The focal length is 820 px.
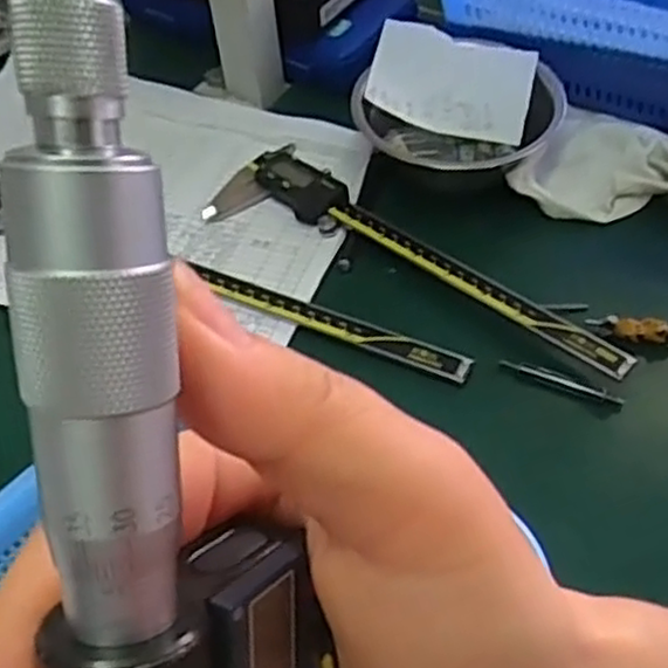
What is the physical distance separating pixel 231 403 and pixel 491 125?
448 mm

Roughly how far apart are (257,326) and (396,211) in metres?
0.137

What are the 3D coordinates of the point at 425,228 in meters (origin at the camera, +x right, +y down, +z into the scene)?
(0.062, -0.068, 0.555)

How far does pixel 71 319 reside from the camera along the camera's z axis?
9.5cm

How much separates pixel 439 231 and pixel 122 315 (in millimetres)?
469

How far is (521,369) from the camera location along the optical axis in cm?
43.4

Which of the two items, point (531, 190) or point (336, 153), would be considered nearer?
point (531, 190)

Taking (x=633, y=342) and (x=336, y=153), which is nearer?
(x=633, y=342)

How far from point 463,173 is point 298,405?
0.424 m

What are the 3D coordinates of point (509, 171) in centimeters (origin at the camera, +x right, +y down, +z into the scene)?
(10.7, -9.6, 50.4)

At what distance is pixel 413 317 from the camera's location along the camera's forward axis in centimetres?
47.6

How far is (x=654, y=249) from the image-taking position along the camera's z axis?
1.633 feet

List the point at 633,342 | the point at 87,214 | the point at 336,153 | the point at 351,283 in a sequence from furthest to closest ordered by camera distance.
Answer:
the point at 336,153 → the point at 351,283 → the point at 633,342 → the point at 87,214

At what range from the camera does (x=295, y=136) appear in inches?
22.56

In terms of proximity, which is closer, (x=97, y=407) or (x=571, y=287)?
(x=97, y=407)

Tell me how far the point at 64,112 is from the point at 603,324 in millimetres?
396

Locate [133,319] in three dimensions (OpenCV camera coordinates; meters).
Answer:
(-0.023, -0.001, 0.100)

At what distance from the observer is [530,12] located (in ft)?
1.773

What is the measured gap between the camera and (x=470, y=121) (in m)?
0.525

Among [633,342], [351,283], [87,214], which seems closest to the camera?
[87,214]

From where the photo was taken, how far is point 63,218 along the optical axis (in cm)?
9.4

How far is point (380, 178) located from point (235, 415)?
450mm

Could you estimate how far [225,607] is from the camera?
0.116m
